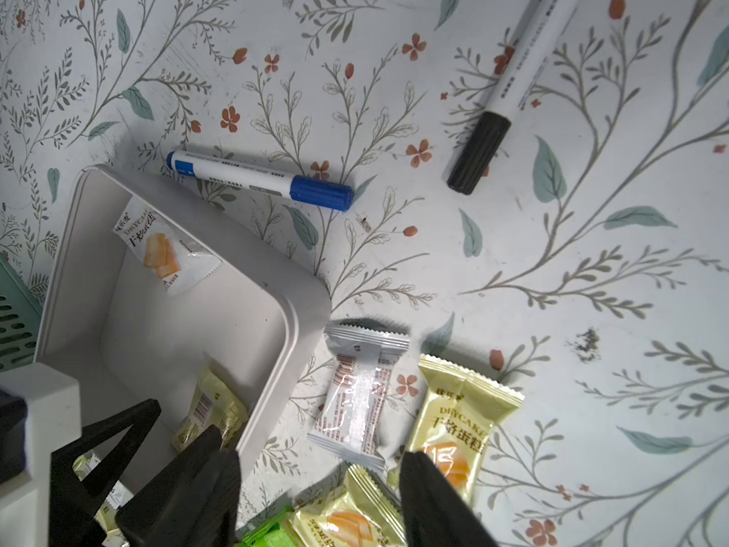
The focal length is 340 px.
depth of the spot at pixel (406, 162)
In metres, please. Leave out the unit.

0.21

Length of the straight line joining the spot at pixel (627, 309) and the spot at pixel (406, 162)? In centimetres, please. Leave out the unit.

13

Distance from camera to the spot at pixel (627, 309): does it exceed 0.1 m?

Yes

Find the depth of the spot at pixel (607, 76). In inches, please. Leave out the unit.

7

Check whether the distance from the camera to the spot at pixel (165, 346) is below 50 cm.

Yes

